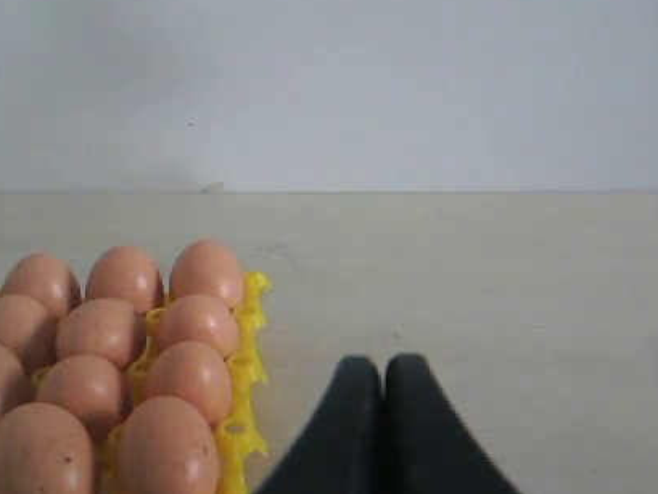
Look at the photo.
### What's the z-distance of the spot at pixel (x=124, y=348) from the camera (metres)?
approx. 0.42 metres

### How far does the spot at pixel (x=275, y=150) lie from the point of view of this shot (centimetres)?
approx. 69 centimetres

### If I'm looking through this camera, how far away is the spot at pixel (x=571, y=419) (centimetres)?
approx. 42 centimetres

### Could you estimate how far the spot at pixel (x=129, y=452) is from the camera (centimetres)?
approx. 34 centimetres

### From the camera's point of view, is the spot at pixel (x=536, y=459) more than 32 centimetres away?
yep

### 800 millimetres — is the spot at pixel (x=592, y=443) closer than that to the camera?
yep

